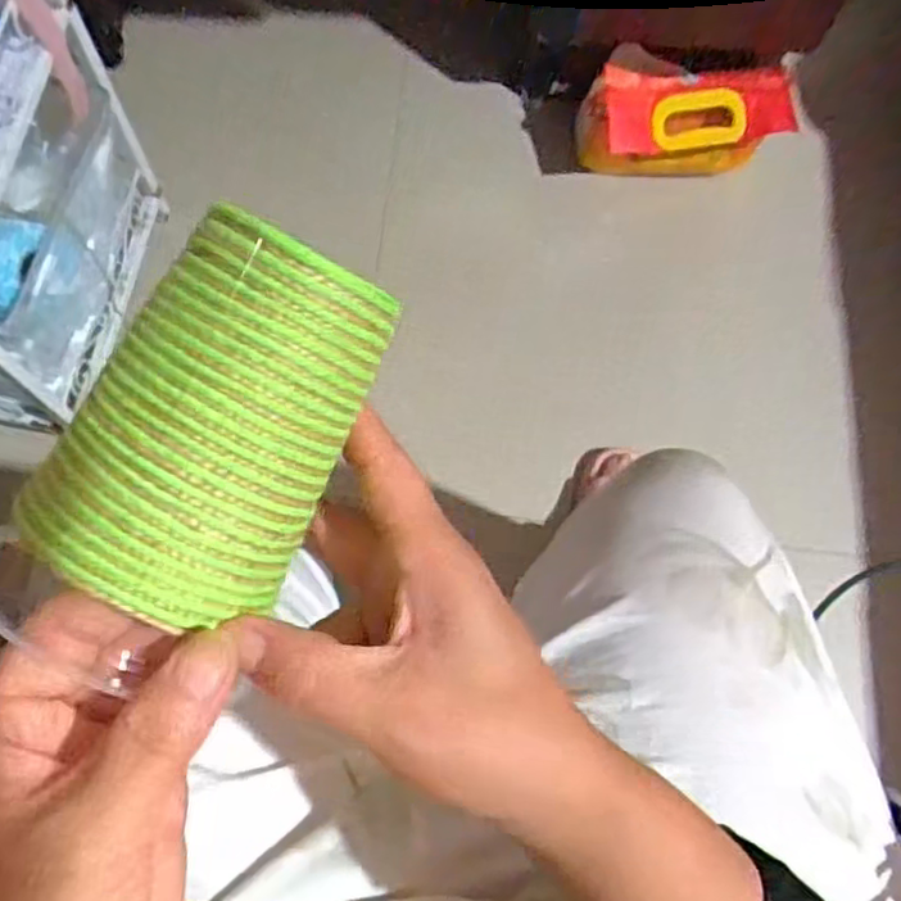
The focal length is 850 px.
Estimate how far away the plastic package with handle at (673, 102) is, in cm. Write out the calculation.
Edges: (582, 99), (798, 131)
True span ≈ 25.6 cm
Span in the image = √((798 − 582)² + (131 − 99)²) = 218 px
Distance = focal length × true span ÷ span in the image = 850 × 25.6 ÷ 218 = 99.8 cm
